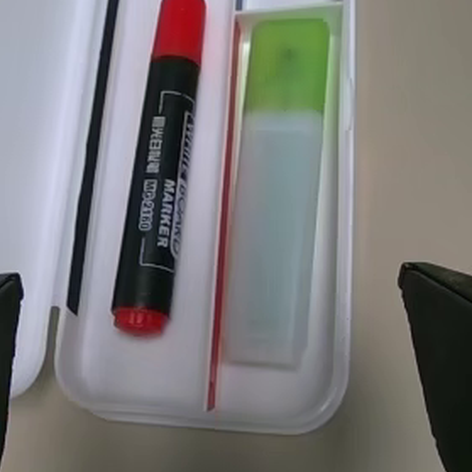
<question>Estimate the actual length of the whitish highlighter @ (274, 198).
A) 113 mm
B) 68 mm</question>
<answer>A</answer>
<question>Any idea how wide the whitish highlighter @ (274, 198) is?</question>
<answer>25 mm</answer>
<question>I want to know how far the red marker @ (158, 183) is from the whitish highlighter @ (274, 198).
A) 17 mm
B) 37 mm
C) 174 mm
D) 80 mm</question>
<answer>B</answer>
